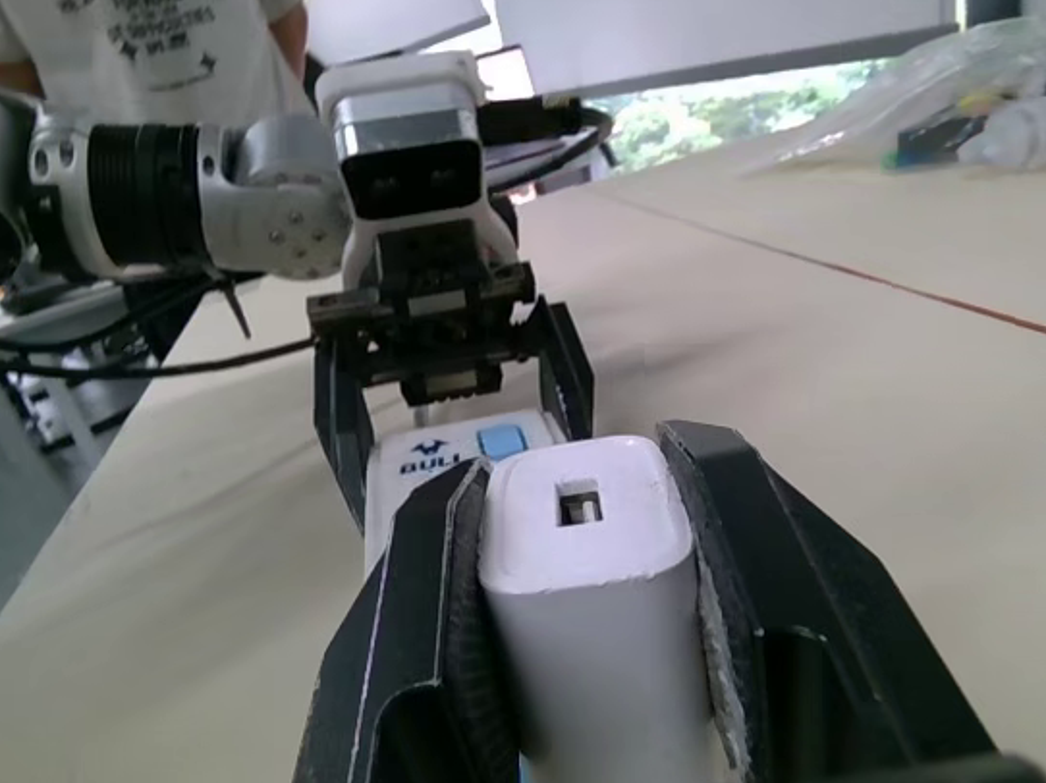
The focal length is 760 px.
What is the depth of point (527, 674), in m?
0.076
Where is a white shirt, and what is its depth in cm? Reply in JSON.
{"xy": [116, 26], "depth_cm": 103.5}
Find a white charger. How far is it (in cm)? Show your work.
Position in the image: (593, 614)
Endpoints: (506, 647), (696, 615)
Size in pixels = sqrt((696 - 506)**2 + (647 - 615)**2) = 193 px
Real size ~ 1.9 cm
Distance = focal length * real size / size in pixels = 760 * 1.9 / 193 = 7.5 cm
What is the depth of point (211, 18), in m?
1.065
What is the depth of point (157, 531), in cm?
30.4
